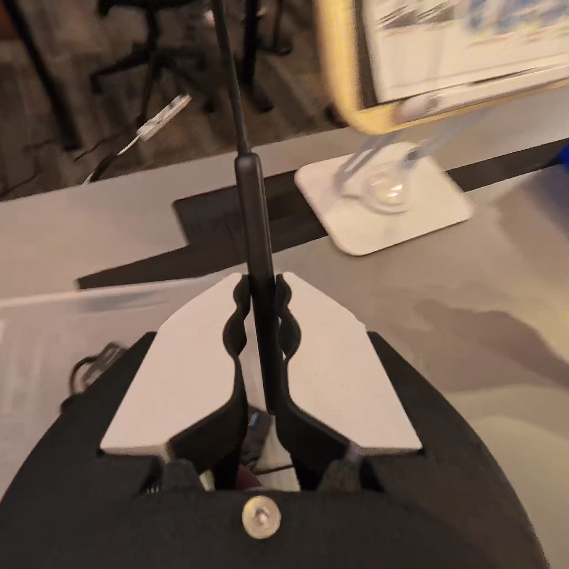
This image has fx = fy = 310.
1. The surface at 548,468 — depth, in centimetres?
31.6 centimetres
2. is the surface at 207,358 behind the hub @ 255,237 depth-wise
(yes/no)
No
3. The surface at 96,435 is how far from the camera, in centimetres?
6.0 centimetres
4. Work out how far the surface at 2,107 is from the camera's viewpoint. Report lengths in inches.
59.8 inches
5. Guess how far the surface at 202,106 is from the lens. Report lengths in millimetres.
1771 millimetres
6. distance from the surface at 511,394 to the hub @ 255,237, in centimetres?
36.9 centimetres
